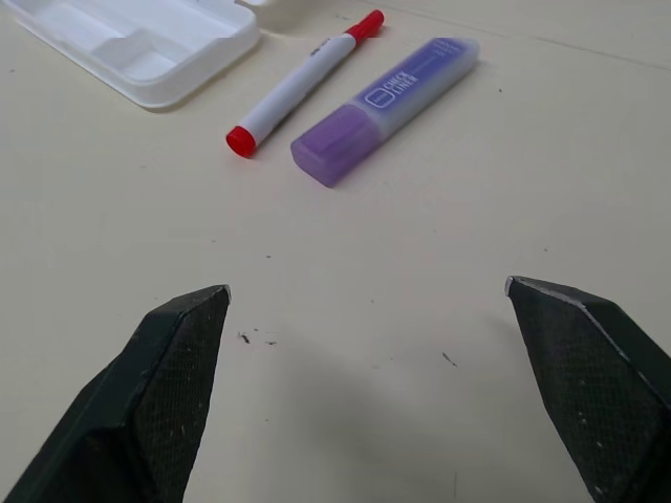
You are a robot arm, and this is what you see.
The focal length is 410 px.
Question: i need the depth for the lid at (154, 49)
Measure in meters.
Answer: 0.245

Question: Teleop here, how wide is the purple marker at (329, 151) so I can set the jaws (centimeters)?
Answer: 2.4

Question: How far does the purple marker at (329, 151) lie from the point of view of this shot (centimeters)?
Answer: 18.2

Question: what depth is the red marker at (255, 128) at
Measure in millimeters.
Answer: 196

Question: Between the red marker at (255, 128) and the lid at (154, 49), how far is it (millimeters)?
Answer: 106

